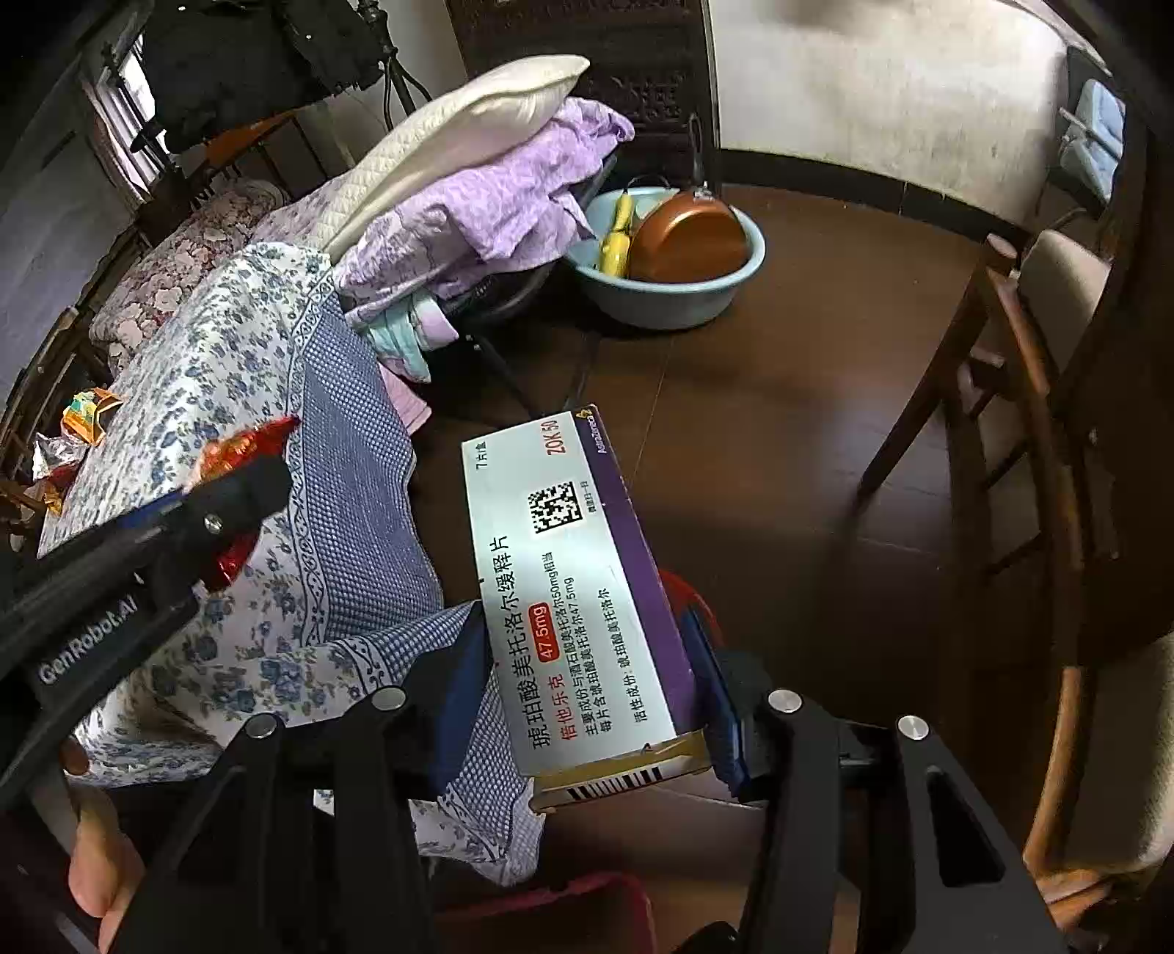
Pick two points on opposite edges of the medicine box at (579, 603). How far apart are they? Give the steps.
Real size ≈ 4.3 cm
Edge pixels: (487, 624), (662, 585)
Apparent size = √((662 − 487)² + (624 − 585)²) = 179 px
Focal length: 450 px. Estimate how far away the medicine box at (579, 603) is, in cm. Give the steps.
Distance from the camera = focal length × real size ÷ apparent size = 450 × 4.3 ÷ 179 = 10.8 cm
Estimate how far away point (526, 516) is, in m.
0.119
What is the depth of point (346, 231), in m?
0.446
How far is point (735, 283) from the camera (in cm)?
66.6
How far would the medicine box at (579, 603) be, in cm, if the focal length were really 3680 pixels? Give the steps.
Distance from the camera = focal length × real size ÷ apparent size = 3680 × 4.3 ÷ 179 = 88.4 cm
